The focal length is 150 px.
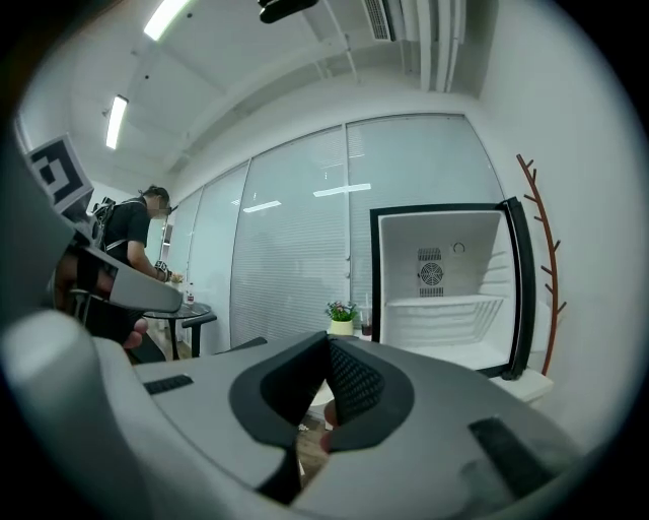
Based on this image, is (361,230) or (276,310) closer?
(361,230)

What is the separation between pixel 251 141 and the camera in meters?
1.576

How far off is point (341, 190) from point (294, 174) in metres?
0.485

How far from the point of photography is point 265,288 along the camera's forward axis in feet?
3.737

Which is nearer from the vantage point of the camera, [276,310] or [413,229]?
[413,229]

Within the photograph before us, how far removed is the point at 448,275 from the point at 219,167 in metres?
2.770

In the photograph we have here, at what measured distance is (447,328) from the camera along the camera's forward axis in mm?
440

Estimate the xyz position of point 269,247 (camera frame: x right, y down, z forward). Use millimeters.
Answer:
(-446, -82, 1178)

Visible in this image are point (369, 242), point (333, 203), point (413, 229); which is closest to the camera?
point (413, 229)

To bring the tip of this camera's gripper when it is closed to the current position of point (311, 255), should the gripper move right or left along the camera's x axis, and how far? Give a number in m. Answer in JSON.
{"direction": "left", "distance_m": 0.082}

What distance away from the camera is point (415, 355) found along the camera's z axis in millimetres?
66

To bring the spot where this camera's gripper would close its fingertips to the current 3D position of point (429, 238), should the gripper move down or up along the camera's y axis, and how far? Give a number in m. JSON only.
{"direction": "up", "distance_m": 0.125}

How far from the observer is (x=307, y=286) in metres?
1.005

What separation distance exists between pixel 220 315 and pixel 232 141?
97.03 inches

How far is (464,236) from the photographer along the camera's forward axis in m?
0.453

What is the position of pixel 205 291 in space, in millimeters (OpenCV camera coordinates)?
(-1360, 393, 1454)

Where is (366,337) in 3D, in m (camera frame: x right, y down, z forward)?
(0.211, 0.405, 0.705)

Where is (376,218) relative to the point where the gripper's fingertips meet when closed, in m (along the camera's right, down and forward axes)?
(0.148, -0.158, 0.290)

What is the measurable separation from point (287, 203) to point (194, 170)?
293.5cm

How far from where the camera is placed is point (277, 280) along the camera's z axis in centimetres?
110.5

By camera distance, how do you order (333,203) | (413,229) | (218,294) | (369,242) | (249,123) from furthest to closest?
(249,123)
(218,294)
(333,203)
(369,242)
(413,229)

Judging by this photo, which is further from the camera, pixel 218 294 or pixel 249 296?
pixel 218 294

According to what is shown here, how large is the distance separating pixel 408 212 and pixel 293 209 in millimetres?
941

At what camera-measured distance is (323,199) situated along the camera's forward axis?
3.466 ft

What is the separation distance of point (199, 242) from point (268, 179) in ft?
4.162

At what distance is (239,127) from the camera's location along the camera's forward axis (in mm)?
1855

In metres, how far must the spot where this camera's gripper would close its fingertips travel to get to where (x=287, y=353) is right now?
0.036
